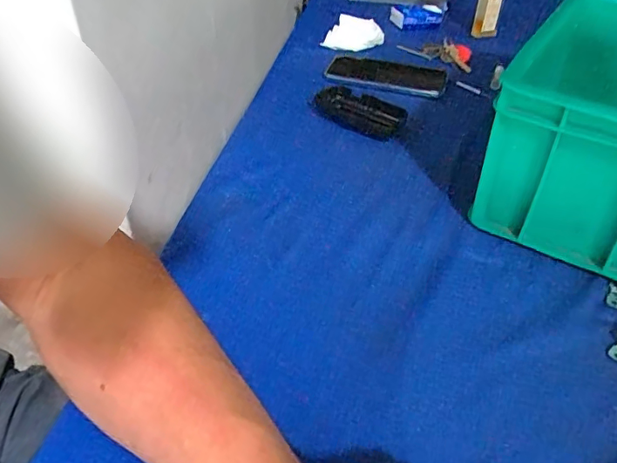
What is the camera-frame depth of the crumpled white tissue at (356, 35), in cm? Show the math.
Edge pixels: (327, 31), (384, 42)
Real size across the line of sight ≈ 9.0 cm
Size in the image = √((384 − 327)² + (42 − 31)²) = 58 px
Focal length ≈ 500 px
Distance = focal length × real size / size in the image = 500 × 9.0 / 58 = 77.6 cm
